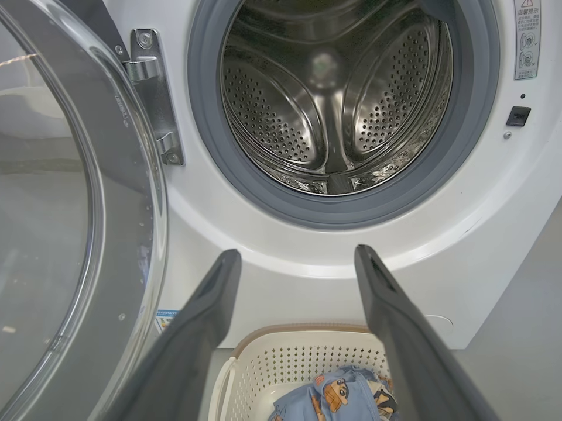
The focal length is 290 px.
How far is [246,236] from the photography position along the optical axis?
39.0 centimetres

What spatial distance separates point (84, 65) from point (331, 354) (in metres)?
0.464

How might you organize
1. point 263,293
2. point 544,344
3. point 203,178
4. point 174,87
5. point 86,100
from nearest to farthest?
point 86,100
point 174,87
point 203,178
point 263,293
point 544,344

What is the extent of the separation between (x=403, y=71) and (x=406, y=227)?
31.2cm

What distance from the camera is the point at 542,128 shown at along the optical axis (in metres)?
0.277

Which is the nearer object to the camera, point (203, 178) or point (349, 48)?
point (203, 178)

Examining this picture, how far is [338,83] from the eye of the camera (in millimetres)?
523

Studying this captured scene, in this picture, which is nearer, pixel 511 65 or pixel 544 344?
pixel 511 65

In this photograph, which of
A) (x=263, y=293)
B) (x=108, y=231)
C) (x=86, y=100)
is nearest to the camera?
(x=86, y=100)

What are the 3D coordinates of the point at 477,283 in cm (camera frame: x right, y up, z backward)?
(28.7, -10.9, -39.9)

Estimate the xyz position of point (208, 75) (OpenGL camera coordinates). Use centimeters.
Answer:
(-6.9, 12.8, -27.8)

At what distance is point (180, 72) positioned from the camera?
0.902 ft

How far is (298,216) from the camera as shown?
371 millimetres

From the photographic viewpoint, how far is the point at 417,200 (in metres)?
0.350

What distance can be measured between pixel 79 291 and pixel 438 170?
364mm

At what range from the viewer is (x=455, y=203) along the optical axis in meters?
0.344

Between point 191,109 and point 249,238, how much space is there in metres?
0.178

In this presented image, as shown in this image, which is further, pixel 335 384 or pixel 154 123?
pixel 335 384

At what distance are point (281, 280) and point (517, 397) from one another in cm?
44.9

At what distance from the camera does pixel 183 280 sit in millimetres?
421

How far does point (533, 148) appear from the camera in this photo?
290 mm

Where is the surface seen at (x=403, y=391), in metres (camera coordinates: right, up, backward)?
(0.028, -0.042, -0.065)

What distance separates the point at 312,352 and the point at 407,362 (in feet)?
1.405
